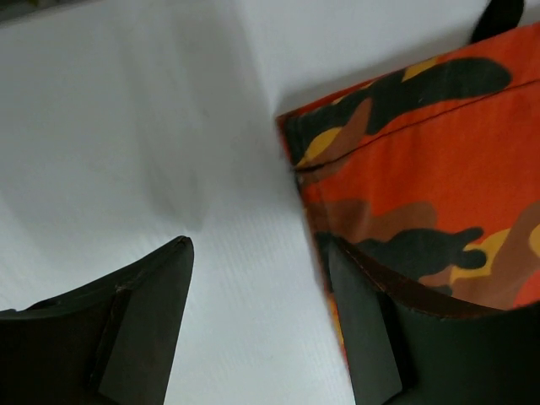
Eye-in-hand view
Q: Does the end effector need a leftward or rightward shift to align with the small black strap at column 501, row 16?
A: Relative to the end effector, the small black strap at column 501, row 16 falls on the right.
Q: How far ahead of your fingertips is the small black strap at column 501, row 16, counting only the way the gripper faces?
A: The gripper's remaining advance to be level with the small black strap at column 501, row 16 is 6.7 centimetres.
